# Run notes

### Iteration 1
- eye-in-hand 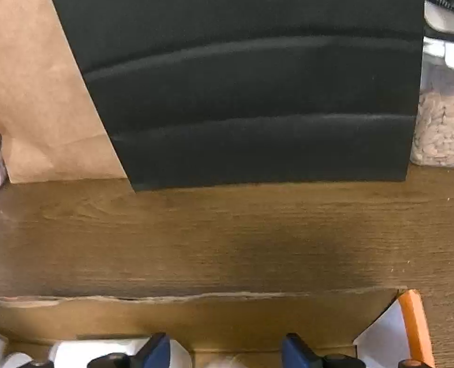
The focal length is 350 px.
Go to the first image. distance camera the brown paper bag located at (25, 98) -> The brown paper bag located at (25, 98) sits about 322 mm away.

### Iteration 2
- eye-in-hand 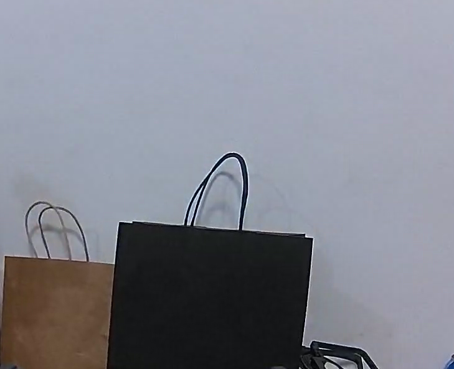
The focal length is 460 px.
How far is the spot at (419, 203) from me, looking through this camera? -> 650 mm or so.
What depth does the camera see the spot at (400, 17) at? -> The depth is 671 mm.
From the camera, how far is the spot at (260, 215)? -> The spot at (260, 215) sits about 672 mm away.
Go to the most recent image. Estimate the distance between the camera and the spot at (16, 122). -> 720 mm, roughly.
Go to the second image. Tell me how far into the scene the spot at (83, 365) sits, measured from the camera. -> 600 mm, roughly.
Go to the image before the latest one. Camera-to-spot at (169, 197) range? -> It's roughly 315 mm from the lens.
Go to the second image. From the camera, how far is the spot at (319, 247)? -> Maybe 661 mm.
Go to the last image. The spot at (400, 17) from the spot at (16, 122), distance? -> The distance is about 649 mm.
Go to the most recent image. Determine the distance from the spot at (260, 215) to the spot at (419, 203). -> Just about 242 mm.
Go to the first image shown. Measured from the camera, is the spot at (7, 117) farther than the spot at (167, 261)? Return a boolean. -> True
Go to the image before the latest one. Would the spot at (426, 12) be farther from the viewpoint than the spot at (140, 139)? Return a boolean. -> False
